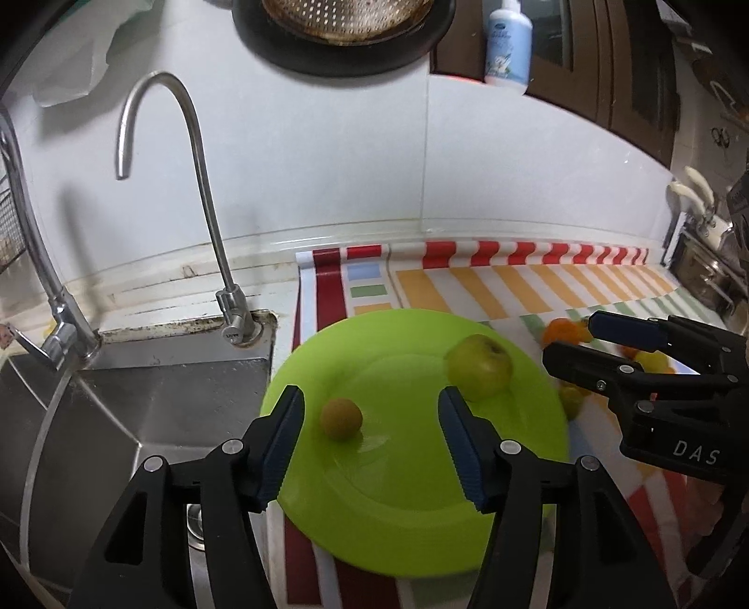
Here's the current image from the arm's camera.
I'd like to know the width of the small brown round fruit at (341, 417). In millimetres, please. Answer in a sentence. Answer: Measured across, the small brown round fruit at (341, 417) comes to 28 mm.
Where along the depth axis is the green plate at (380, 500), counting from the camera? In millimetres, please. Answer in a sentence. Answer: The distance between the lens and the green plate at (380, 500) is 149 mm.
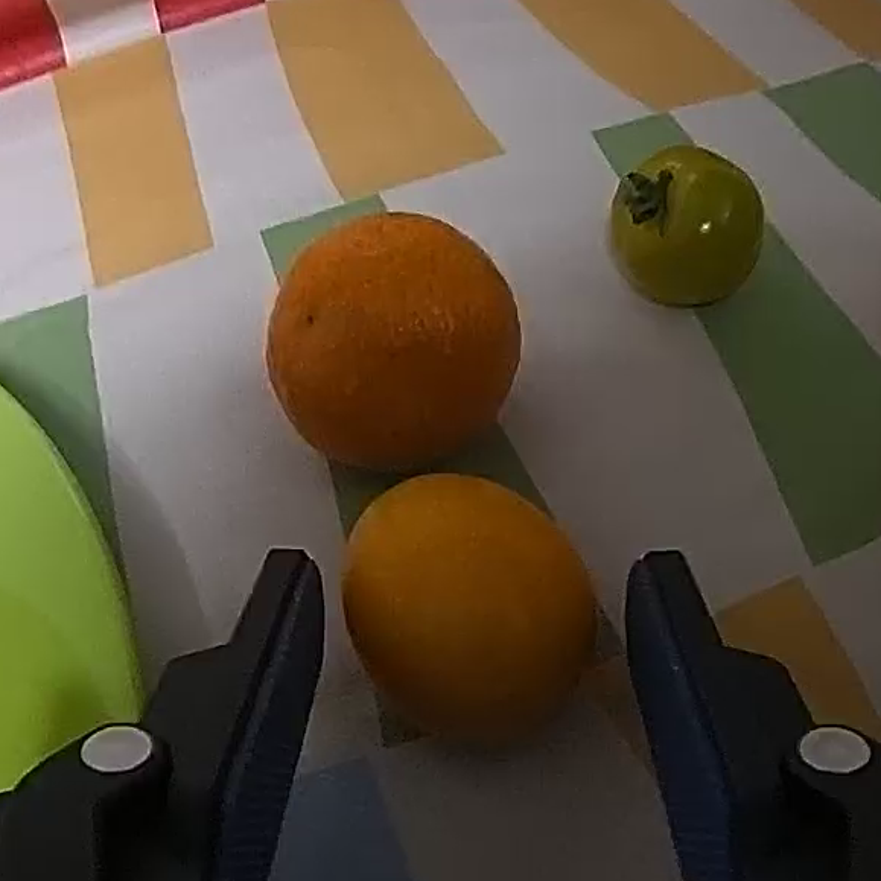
I'd like to know the width of the orange at (394, 323). In millimetres, please. Answer in a sentence. Answer: Measured across, the orange at (394, 323) comes to 39 mm.
Where along the depth axis is the lime-green plate at (14, 652), counting from the camera? In millimetres, please. Answer in a sentence. Answer: The distance between the lens and the lime-green plate at (14, 652) is 119 mm.
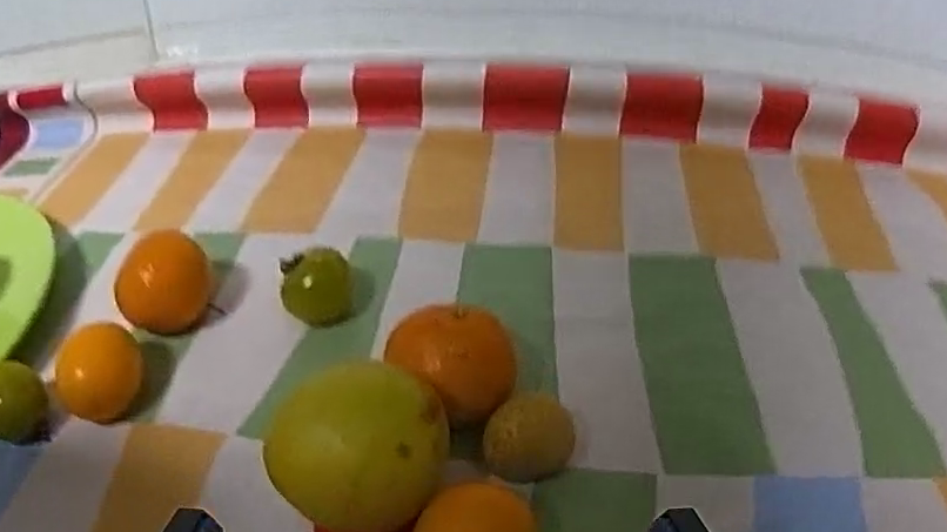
I'd like to know the width of the big yellow-green fruit at (355, 448). In millimetres, please. Answer in a sentence. Answer: Measured across, the big yellow-green fruit at (355, 448) comes to 45 mm.
Where along the depth axis is the striped cloth at (904, 384), counting from the camera? In millimetres, please. Answer in a sentence. Answer: The distance between the lens and the striped cloth at (904, 384) is 233 mm.
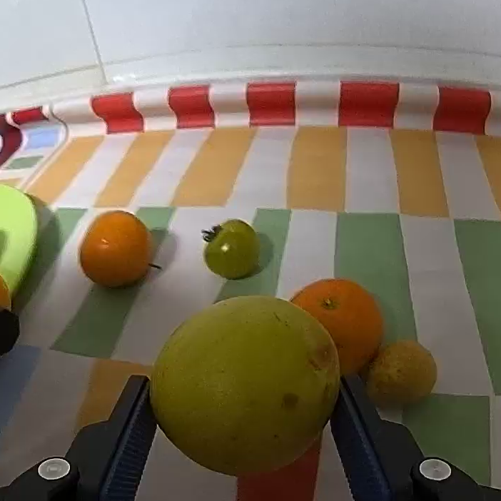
I'd like to know the width of the big yellow fruit at (246, 379). In millimetres, please. Answer in a sentence. Answer: Measured across, the big yellow fruit at (246, 379) comes to 44 mm.
Where along the depth axis is the lime-green plate at (1, 211), counting from the camera? In millimetres, please. Answer in a sentence. Answer: The distance between the lens and the lime-green plate at (1, 211) is 280 mm.
